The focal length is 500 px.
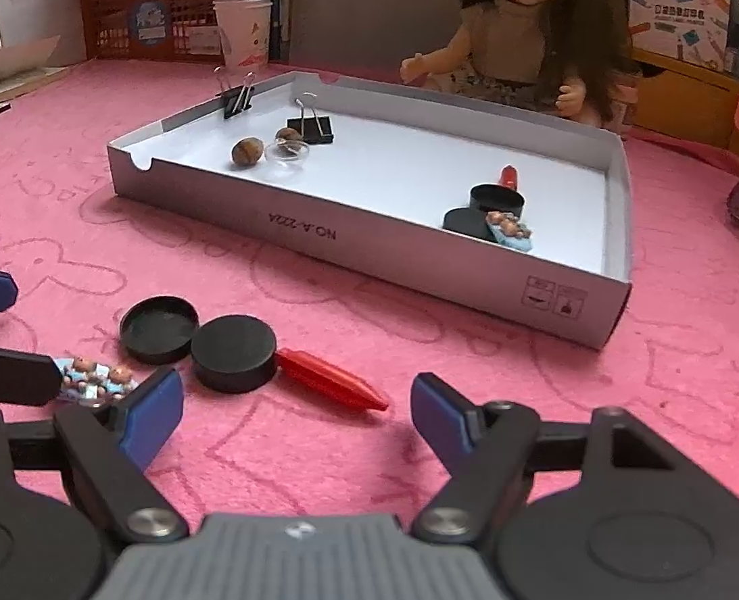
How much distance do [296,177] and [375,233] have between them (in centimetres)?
12.0

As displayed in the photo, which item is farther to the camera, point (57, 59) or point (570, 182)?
point (57, 59)

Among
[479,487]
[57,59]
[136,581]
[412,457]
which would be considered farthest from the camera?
[57,59]

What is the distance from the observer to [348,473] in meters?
0.156

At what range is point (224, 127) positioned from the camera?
370mm

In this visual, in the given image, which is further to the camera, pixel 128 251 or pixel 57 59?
pixel 57 59

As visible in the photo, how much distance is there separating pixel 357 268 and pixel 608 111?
0.332m

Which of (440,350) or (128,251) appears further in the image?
(128,251)

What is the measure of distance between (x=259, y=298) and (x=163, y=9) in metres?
0.651

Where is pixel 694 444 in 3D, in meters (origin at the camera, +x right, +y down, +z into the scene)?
(0.131, 0.059, 0.165)

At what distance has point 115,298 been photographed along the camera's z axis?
0.214 metres

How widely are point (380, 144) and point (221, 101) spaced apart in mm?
130

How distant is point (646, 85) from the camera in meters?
0.437

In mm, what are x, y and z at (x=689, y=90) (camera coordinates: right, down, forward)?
(344, -205, 415)

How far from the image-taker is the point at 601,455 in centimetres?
7.3

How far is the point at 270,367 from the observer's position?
18.3 centimetres

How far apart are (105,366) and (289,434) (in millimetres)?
75

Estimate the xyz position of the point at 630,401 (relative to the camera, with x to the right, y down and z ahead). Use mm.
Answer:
(107, 42, 184)

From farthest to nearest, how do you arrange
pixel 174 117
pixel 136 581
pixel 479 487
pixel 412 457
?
pixel 174 117 > pixel 412 457 > pixel 479 487 > pixel 136 581

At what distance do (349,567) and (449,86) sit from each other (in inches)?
19.32

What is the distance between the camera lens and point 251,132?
0.379 metres

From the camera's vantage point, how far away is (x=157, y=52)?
67.0 centimetres

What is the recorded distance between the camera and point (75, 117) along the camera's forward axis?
43.3 centimetres
